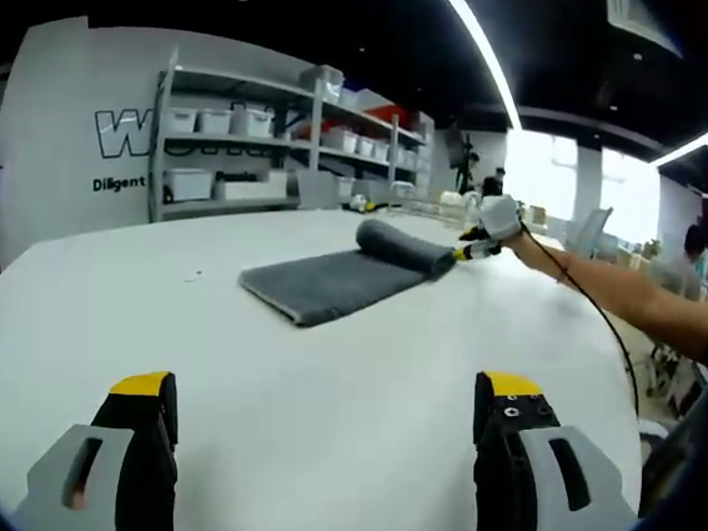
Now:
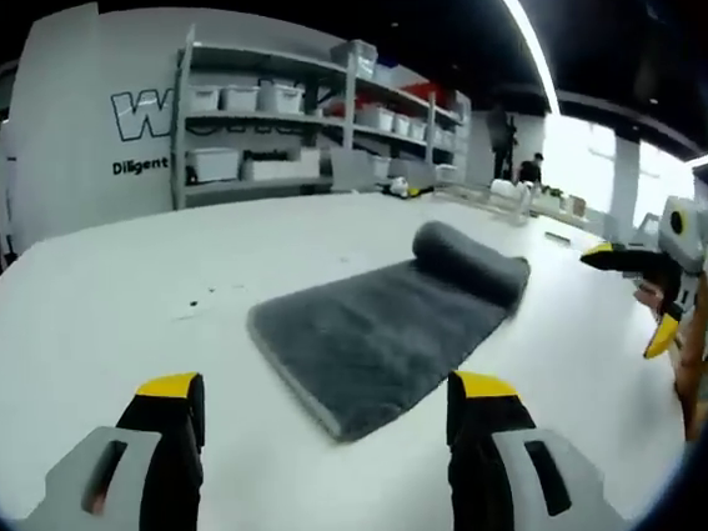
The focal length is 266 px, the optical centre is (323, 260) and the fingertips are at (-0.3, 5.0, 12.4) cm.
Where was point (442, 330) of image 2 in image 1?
[372, 283]
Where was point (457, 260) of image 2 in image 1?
[387, 241]
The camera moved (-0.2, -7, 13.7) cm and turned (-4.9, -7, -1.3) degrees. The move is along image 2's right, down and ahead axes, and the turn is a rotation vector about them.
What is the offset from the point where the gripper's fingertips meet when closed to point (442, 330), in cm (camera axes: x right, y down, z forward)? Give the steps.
Same point in image 1: (372, 283)
Lens distortion: too large to triangulate
Depth by eye ≈ 22.9 cm
Right of the camera ≈ 11.3 cm
Down from the camera ≈ 6.6 cm
Offset = (right, down, depth) - fingertips = (11.3, 6.6, 22.9) - (-0.3, 5.0, 12.4) = (11.6, 1.6, 10.5) cm
Between the fingers? no
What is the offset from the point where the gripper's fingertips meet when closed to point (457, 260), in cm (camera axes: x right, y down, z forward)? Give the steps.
Same point in image 1: (387, 241)
Lens distortion: small
With the camera's turn undone = (387, 241) rotated by (4.9, 7, 1.3) degrees = (424, 219)
Shift in y = 219 - 260 = -41 px
Pixels from centre = 219 - 260 = -41 px
Depth = (focal length · move down - pixels from centre · move ahead) / shift = (266 · (-7) - (-41) · 13.7) / (-41) = (-1862 - (-561.7)) / (-41) = -1300.3 / (-41) = 31.7 cm
Right of the camera ≈ 17.6 cm
Down from the camera ≈ 0.0 cm
Offset = (right, down, depth) - fingertips = (17.6, 0.0, 31.7) - (-0.3, 5.0, 12.4) = (17.9, -5.0, 19.3) cm
Between the fingers? no
